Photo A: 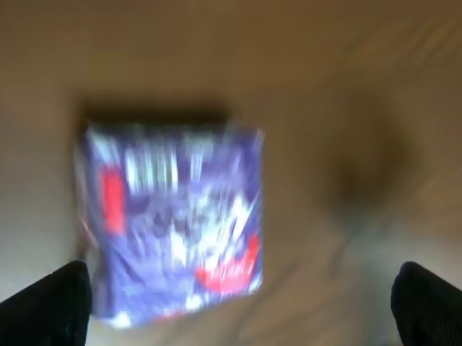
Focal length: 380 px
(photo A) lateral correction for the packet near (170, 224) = left
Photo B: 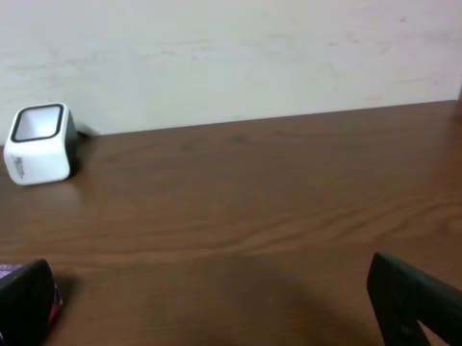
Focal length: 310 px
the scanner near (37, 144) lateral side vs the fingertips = left
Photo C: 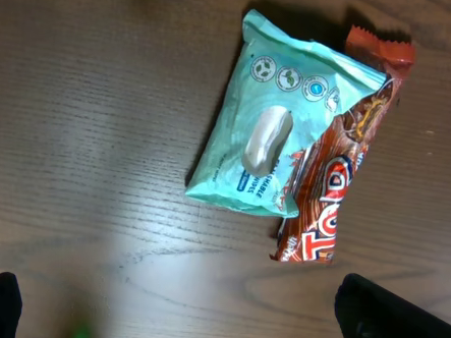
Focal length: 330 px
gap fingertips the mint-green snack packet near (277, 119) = 12.7 cm
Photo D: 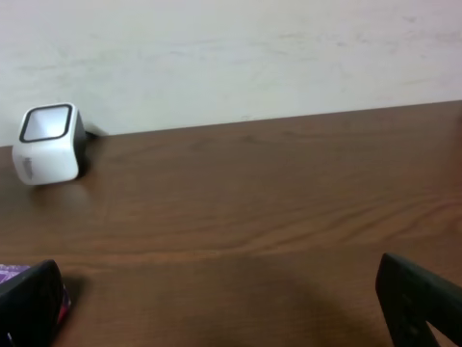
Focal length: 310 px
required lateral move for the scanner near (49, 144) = left
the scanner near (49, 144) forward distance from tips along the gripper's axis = 34.4 cm
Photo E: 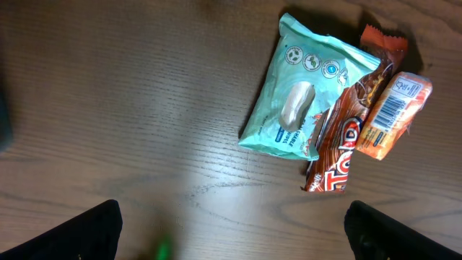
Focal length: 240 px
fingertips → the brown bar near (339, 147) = 16.3 cm
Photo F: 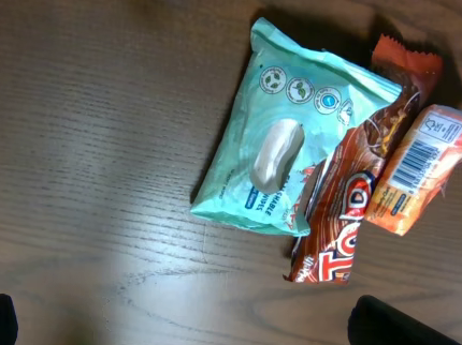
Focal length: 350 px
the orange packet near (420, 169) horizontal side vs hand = right
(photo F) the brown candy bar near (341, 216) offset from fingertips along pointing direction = 12.1 cm
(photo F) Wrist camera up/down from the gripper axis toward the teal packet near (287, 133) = up
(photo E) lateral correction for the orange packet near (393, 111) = right
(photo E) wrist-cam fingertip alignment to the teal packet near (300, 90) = right by 5.5 cm; up by 1.9 cm
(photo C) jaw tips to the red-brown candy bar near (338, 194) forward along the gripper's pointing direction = 12.0 cm
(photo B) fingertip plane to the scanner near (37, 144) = 34.4 cm
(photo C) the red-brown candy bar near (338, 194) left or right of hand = right
